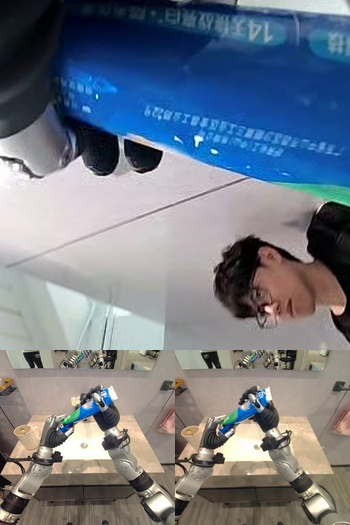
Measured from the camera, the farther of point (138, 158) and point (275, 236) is point (275, 236).
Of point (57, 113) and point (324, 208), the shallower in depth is point (57, 113).
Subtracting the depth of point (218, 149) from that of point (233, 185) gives 74.5 centimetres.
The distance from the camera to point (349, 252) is 76.2 centimetres.
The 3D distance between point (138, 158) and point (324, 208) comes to 76.2 centimetres.
